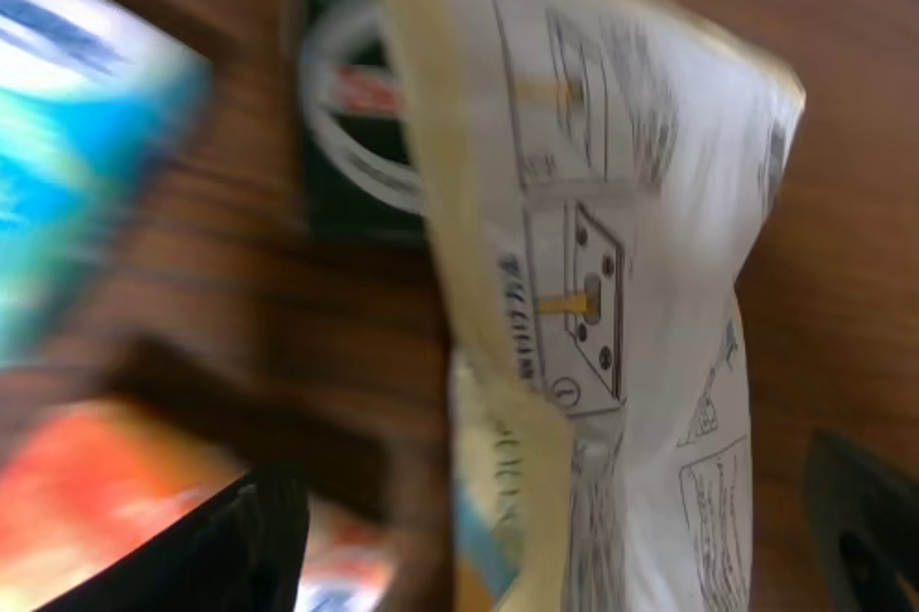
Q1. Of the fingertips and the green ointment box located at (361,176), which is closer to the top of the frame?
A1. the green ointment box located at (361,176)

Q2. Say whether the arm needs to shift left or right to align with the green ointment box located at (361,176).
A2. left

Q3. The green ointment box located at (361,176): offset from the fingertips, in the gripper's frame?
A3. left by 0.039 m, then up by 0.036 m, then forward by 0.059 m

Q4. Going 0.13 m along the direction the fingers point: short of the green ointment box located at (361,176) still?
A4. nope

